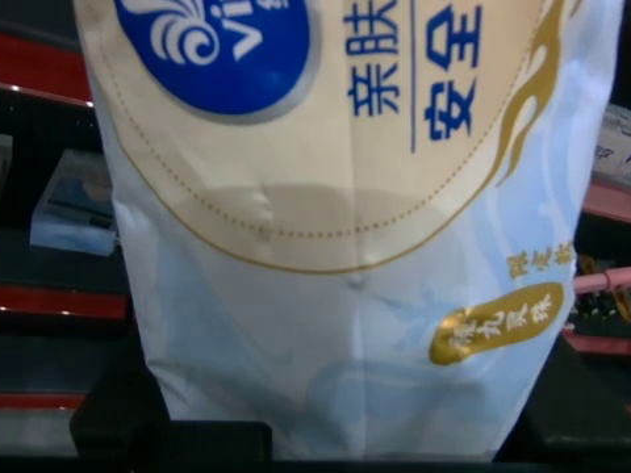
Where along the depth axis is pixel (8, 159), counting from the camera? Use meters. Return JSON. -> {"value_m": 0.664}
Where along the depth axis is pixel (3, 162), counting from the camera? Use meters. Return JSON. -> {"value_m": 0.653}
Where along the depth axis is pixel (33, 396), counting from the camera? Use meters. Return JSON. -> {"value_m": 0.868}
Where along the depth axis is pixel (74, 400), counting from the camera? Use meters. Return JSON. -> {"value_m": 0.893}
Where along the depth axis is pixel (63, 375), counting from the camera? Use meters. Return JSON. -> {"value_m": 0.900}
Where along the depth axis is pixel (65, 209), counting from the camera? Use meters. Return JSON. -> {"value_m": 0.643}
